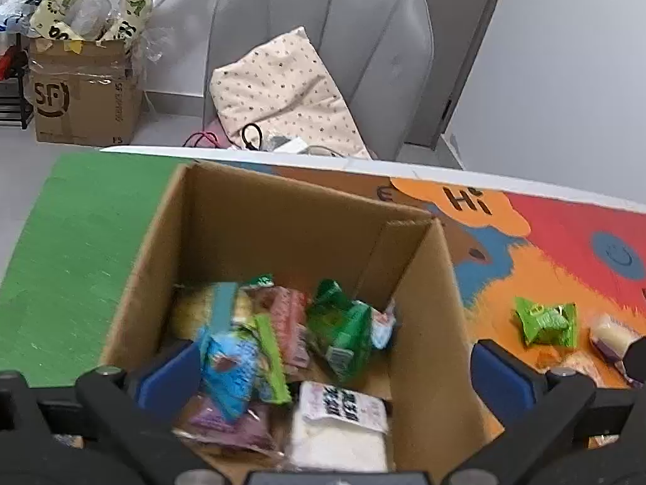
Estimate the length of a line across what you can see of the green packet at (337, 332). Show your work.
Actual size: about 4.4 cm
Edges: (307, 311), (370, 355)
Size in the image = sqrt((370 - 307)^2 + (355 - 311)^2) = 77 px
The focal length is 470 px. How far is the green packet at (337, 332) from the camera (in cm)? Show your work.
Depth = focal length * actual size / size in the image = 470 * 4.4 / 77 = 26.9 cm
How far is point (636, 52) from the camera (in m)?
1.052
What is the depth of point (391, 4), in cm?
90.6
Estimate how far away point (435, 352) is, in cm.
22.9
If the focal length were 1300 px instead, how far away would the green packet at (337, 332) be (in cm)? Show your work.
Depth = focal length * actual size / size in the image = 1300 * 4.4 / 77 = 74.3 cm
